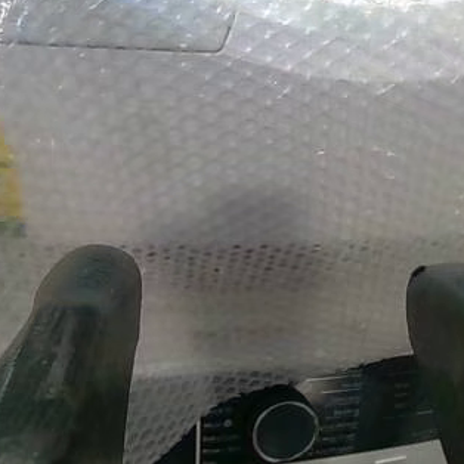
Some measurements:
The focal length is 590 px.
The control dial: how wide? Reply in plain English.
2.0 inches

For the control dial and the bubble wrap, which is farther from the camera? Reply in plain English.
The control dial lies farther out.

